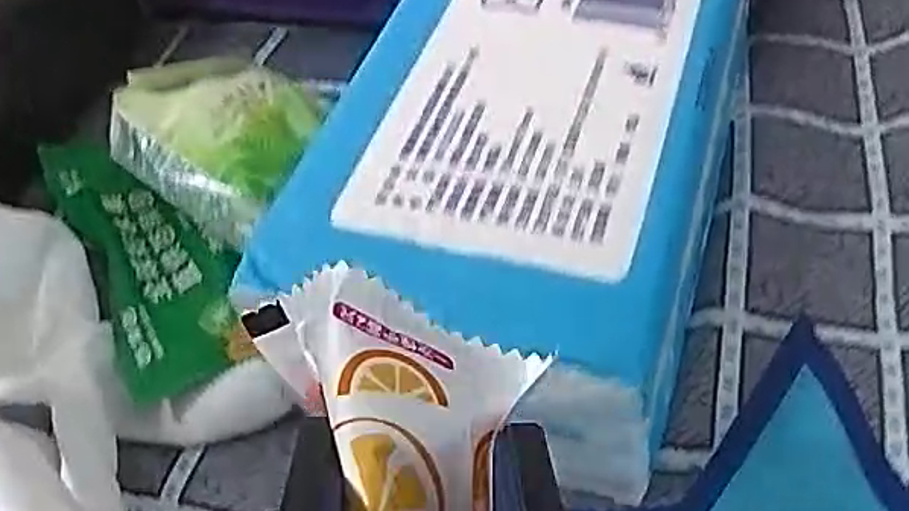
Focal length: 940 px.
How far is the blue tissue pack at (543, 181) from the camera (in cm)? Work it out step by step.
Real size ≈ 9.1 cm
Opposite edges: (319, 133), (707, 217)
Size in the image = √((707 − 319)² + (217 − 133)²) = 397 px
Distance from the camera = focal length × real size ÷ size in the image = 940 × 9.1 ÷ 397 = 21.5 cm
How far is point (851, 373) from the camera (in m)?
0.214
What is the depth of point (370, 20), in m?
0.335
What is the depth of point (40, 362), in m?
0.219
